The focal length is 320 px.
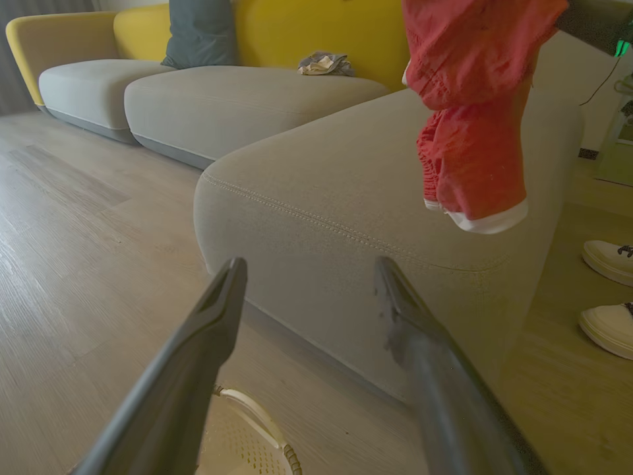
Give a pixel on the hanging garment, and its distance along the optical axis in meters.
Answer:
[473, 131], 0.199 meters

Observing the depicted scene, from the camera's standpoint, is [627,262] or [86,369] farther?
[627,262]

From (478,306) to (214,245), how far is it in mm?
449

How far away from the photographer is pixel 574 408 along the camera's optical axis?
1.838ft

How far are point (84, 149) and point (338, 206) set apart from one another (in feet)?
6.088

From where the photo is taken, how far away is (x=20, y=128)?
2.123 metres

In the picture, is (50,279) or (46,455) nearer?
(46,455)

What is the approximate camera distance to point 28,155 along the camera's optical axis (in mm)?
1681

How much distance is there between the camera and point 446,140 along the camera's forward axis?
0.209 metres

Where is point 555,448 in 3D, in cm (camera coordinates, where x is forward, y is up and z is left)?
(50.5, -33.8, -38.2)

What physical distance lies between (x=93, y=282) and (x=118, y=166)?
85.4cm

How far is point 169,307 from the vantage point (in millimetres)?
778

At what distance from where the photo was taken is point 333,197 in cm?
45.1

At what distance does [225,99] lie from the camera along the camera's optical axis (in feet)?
3.561

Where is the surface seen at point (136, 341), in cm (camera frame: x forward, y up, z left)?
(69.8, -22.2, 38.5)

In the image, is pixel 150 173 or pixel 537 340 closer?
pixel 537 340

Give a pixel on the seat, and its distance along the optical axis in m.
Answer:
[328,185], 0.471 m

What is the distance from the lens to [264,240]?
1.645 ft

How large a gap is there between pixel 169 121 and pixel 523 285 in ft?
4.477
